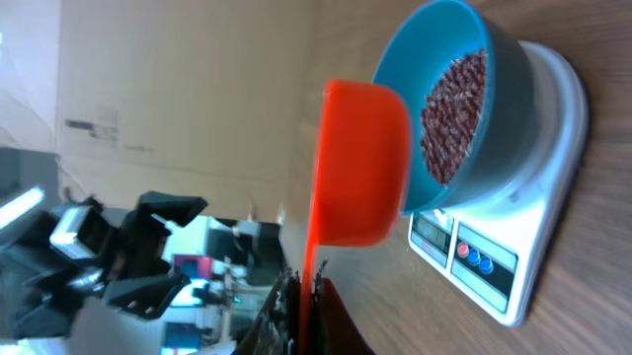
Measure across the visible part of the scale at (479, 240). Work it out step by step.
Real size ~ 19.1 cm
Opposite edges: (456, 285), (581, 86)
Size in the image = sqrt((581 - 456)**2 + (285 - 86)**2) = 235 px
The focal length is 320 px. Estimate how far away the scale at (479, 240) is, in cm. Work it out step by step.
Depth = focal length * real size / size in the image = 320 * 19.1 / 235 = 26.0 cm
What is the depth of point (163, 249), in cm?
40.2
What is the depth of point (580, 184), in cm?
22.2
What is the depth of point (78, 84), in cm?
80.3
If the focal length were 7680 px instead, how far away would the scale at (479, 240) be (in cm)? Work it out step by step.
Depth = focal length * real size / size in the image = 7680 * 19.1 / 235 = 624.2 cm
